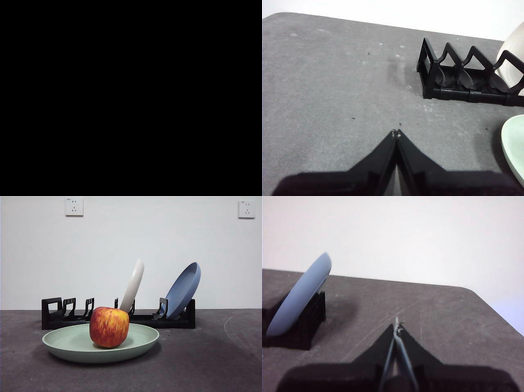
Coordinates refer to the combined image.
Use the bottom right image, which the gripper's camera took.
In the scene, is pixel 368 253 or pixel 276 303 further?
pixel 368 253

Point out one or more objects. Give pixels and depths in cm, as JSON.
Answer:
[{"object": "blue plate", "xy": [301, 294], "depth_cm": 29.8}]

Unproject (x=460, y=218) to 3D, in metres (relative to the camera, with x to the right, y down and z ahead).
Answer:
(0.246, -0.288, 0.712)

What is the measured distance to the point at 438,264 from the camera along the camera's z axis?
0.780 metres

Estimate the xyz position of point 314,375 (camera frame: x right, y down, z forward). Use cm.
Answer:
(-2.4, 2.4, 5.3)

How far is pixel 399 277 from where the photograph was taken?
796mm

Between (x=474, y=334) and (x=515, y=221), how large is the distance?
52.0 centimetres

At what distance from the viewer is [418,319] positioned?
1.740ft

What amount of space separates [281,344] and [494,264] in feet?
2.633

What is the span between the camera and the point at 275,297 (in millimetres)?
539

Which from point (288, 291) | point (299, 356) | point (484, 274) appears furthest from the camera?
point (484, 274)

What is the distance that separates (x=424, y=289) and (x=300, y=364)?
53.2 centimetres

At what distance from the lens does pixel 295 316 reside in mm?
321

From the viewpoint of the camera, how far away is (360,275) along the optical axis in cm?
78.1

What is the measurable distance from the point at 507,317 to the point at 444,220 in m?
0.552

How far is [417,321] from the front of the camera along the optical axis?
1.708 ft

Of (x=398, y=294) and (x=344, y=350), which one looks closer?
(x=344, y=350)

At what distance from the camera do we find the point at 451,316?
1.889 ft
